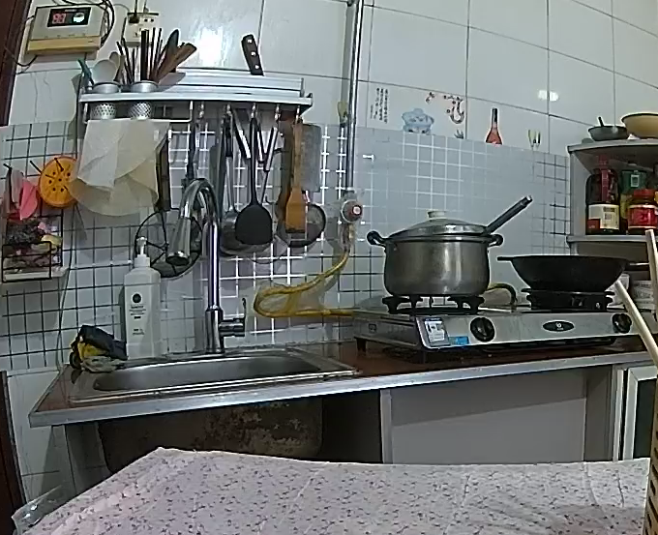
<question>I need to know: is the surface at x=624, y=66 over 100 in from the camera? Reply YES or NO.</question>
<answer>NO</answer>
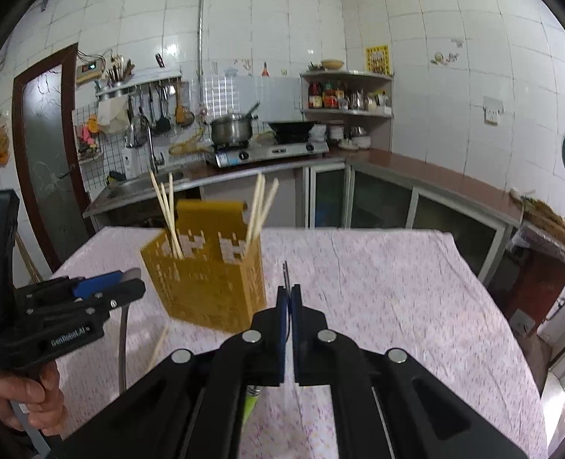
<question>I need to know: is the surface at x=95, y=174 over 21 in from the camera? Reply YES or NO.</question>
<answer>YES</answer>
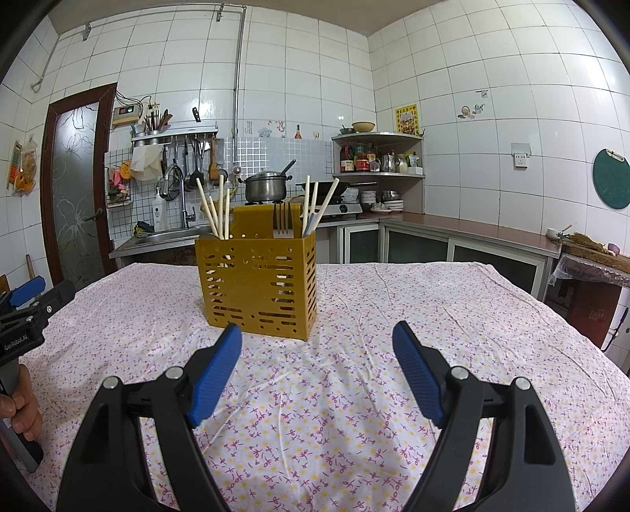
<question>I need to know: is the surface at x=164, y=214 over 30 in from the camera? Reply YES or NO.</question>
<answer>YES</answer>
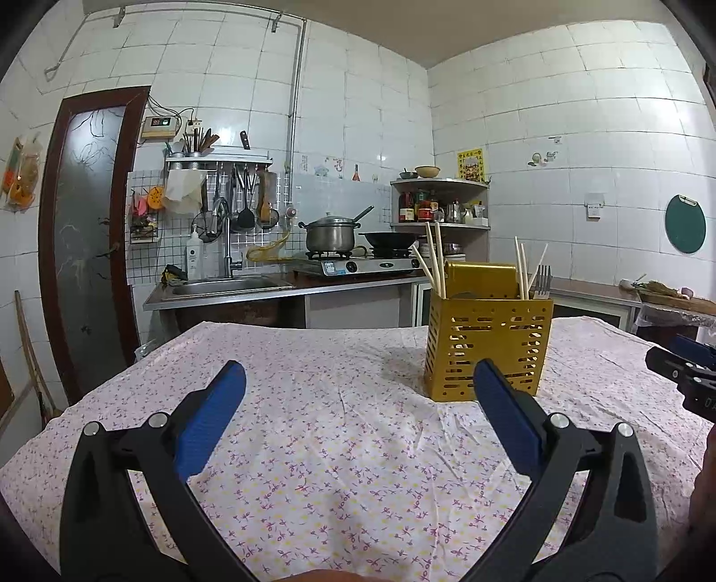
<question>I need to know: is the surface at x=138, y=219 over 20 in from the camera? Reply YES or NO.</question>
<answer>YES</answer>
